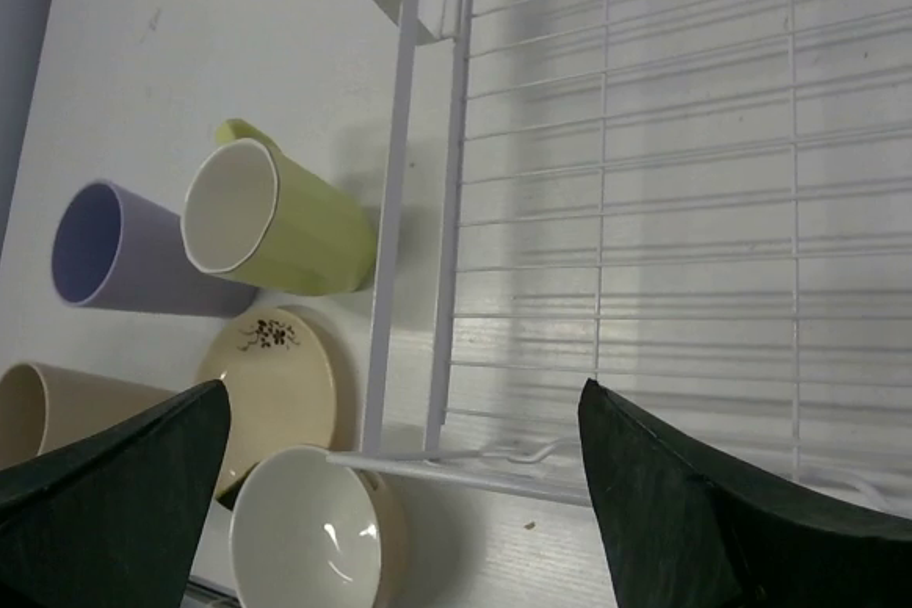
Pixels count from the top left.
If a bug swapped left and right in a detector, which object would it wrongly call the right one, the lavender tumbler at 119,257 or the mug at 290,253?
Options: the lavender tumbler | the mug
the lavender tumbler
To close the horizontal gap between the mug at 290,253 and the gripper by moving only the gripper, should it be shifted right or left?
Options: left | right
left
